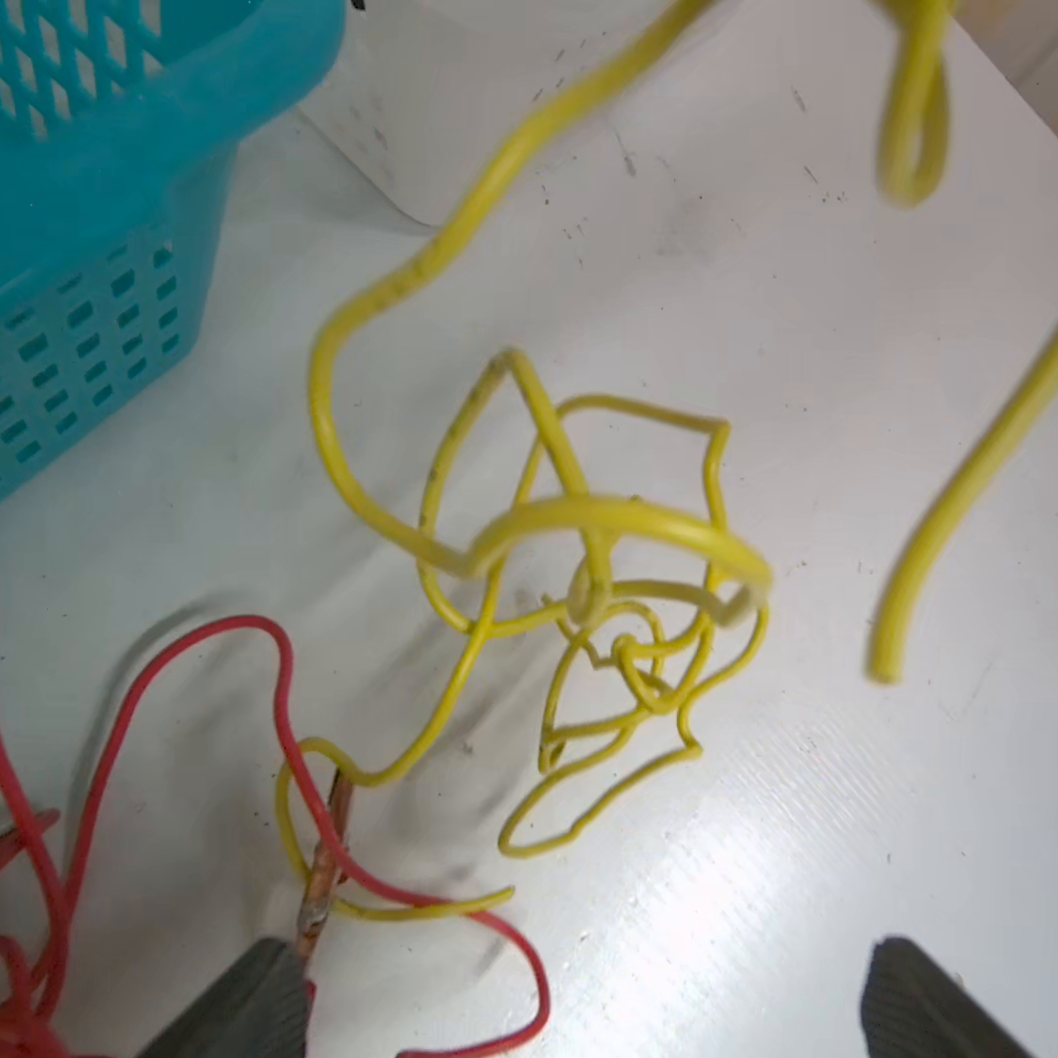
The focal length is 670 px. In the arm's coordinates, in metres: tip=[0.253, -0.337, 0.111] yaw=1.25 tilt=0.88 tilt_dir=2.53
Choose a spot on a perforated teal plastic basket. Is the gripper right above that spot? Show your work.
Perforated teal plastic basket: at (1, 271)
Where the gripper would land: (462, 930)
Gap right in the picture ≈ -0.085 m
Gap up in the picture ≈ 0.085 m
Picture right, in the arm's axes = (cos(yaw), sin(yaw)) = (cos(1.25), sin(1.25)) = (0.315, 0.949)
Picture up, in the arm's axes = (-sin(yaw), cos(yaw)) = (-0.949, 0.315)
Move = gap right × picture right + gap up × picture up = -0.085 × (0.315, 0.949) + 0.085 × (-0.949, 0.315) = (-0.107, -0.054) m
Goal = tip + move = (0.253, -0.337) + (-0.107, -0.054) = (0.146, -0.391) m
Distance to move = √((-0.107)² + (-0.054)²) = 0.120 m
Lined up (within 0.02 m)? 0.120 ≥ 0.02, so no
